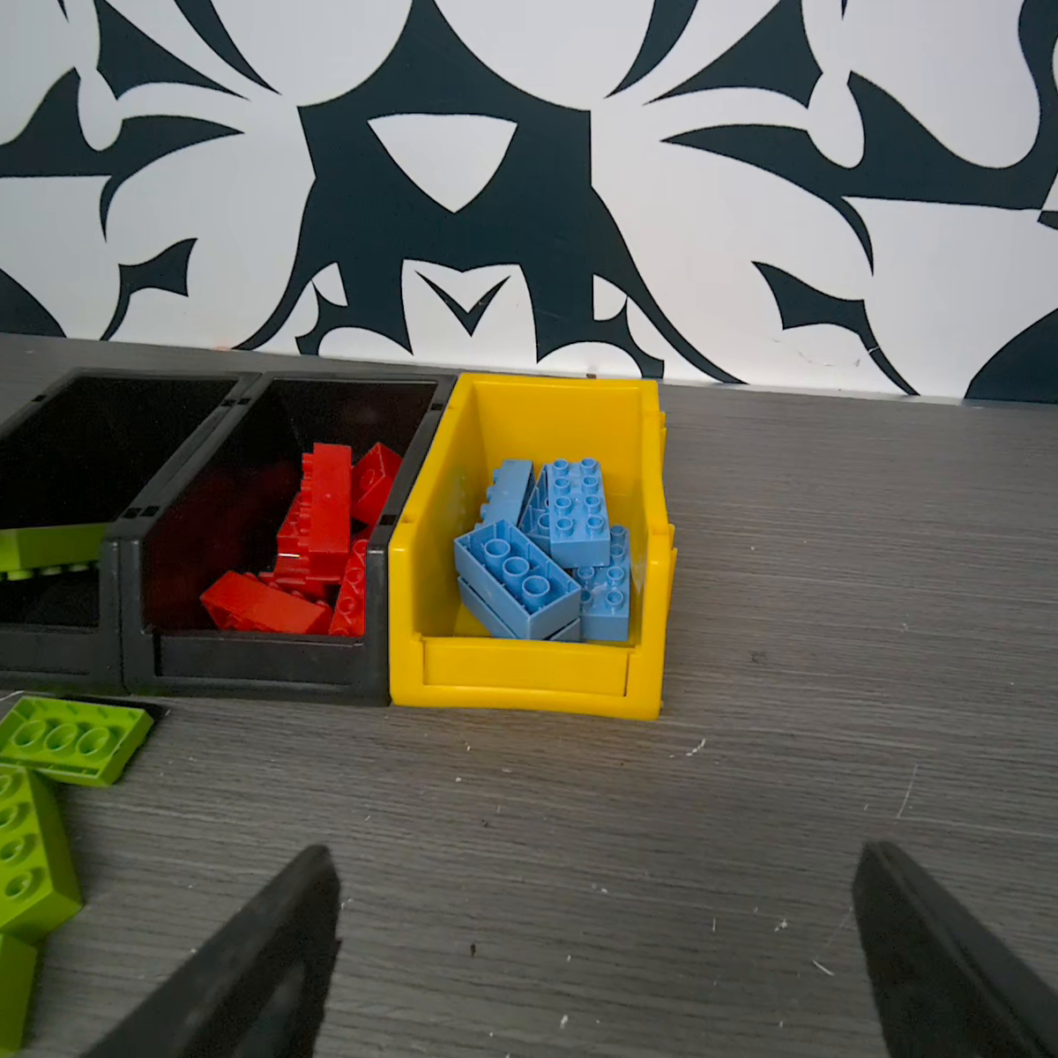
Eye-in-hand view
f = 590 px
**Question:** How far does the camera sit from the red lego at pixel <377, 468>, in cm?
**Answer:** 34.6 cm

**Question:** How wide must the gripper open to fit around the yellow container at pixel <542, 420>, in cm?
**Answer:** 12.1 cm

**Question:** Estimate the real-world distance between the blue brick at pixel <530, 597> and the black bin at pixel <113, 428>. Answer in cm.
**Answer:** 30.8 cm

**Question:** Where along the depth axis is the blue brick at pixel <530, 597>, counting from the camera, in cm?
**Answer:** 27.8 cm

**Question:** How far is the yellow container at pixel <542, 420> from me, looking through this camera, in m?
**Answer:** 0.359 m

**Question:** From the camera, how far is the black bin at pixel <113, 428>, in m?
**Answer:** 0.377 m

